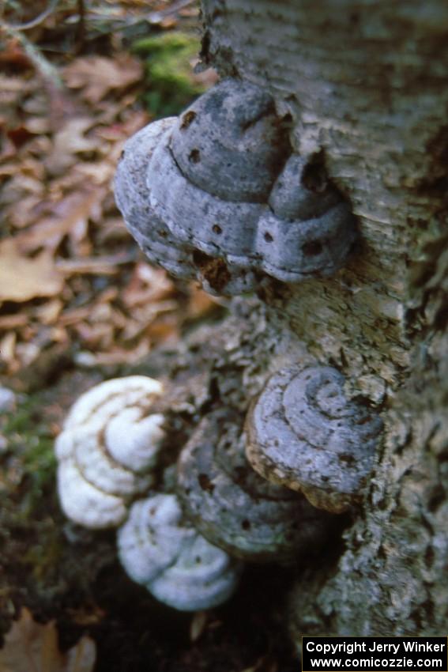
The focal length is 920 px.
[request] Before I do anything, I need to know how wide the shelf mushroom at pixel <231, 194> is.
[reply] about 5 in
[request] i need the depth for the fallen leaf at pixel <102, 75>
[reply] about 39 in
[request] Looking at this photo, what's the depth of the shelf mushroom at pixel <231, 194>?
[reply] about 19 in
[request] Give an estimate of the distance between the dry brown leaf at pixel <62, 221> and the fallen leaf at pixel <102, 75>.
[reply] about 8 in
